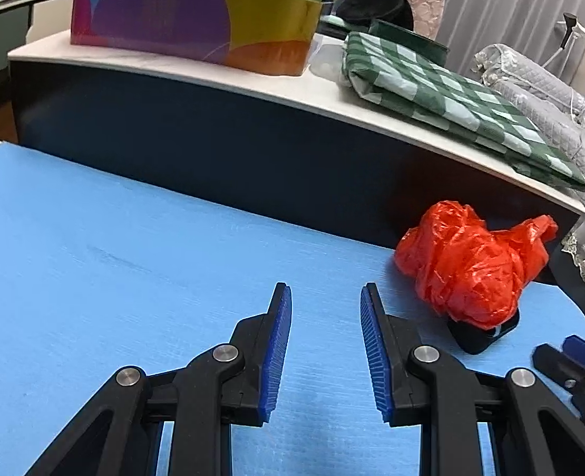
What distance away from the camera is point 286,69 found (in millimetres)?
229

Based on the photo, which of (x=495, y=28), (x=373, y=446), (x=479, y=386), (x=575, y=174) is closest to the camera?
(x=479, y=386)

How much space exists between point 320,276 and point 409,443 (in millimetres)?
131

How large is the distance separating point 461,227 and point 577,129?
3.898 feet

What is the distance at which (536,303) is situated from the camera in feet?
0.841

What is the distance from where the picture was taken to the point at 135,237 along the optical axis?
0.216 m

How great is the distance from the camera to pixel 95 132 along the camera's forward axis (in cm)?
23.3

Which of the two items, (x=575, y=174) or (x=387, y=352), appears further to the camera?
(x=575, y=174)

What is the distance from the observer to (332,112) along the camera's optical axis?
7.91 inches

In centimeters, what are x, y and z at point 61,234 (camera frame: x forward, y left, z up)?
(19.8, 17.3, -0.1)

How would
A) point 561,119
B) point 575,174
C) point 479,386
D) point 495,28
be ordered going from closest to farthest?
1. point 479,386
2. point 575,174
3. point 561,119
4. point 495,28

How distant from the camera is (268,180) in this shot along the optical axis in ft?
0.793

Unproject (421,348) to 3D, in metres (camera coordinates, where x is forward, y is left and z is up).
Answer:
(0.077, -0.033, -0.030)

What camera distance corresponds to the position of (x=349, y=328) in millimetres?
206

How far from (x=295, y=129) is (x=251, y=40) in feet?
0.258

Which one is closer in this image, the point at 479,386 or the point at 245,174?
the point at 479,386

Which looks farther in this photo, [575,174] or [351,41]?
[351,41]

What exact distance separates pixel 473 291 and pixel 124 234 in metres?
0.233

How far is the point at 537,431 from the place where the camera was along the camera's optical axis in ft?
0.142

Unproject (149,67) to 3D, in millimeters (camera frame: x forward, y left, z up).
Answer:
(196, 107, 120)

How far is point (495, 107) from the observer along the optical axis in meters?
0.325

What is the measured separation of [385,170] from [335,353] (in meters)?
0.130
